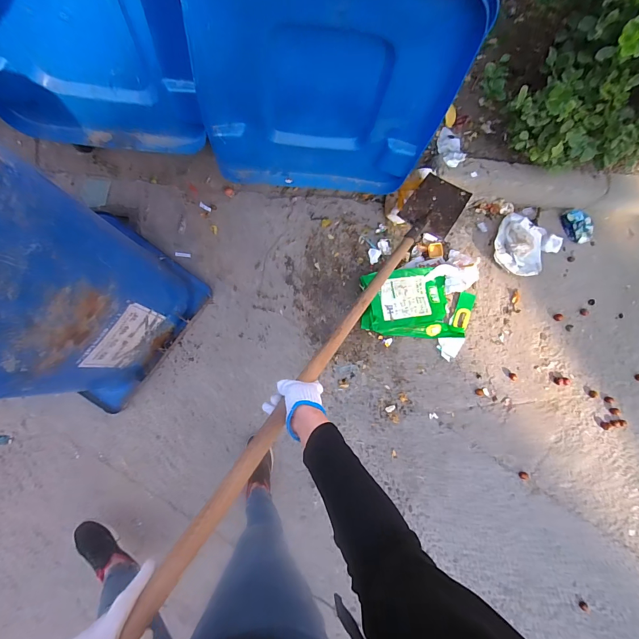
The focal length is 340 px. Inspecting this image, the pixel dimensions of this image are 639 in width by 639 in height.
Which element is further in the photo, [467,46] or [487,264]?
[487,264]

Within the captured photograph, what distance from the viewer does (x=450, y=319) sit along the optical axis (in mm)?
1516

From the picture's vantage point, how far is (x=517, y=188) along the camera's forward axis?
149.2cm

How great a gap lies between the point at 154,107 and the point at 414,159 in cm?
73.4

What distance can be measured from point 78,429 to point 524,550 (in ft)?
6.008

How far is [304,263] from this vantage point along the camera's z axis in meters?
1.447

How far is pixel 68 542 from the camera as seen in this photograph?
121.7cm

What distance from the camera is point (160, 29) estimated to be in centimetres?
73.9

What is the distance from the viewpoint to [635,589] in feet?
4.793

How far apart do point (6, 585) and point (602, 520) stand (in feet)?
7.596

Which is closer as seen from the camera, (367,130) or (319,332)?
(367,130)

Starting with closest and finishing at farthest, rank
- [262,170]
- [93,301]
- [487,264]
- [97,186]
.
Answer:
[93,301], [262,170], [97,186], [487,264]

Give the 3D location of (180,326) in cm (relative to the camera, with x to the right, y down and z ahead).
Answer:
(-53.3, 2.7, 131.3)

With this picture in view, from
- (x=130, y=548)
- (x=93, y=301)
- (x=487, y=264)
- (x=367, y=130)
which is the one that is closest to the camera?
(x=93, y=301)

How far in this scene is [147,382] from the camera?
1.296 m

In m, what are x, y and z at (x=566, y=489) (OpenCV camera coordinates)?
(1.067, 0.736, 1.486)

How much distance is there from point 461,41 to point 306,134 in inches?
17.20

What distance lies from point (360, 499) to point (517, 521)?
1372mm

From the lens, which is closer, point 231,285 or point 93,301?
point 93,301

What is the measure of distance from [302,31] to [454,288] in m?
1.062

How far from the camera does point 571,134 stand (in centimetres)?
118.2

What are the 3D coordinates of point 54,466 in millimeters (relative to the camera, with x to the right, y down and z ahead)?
(-960, 534, 1244)

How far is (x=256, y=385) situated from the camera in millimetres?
1349
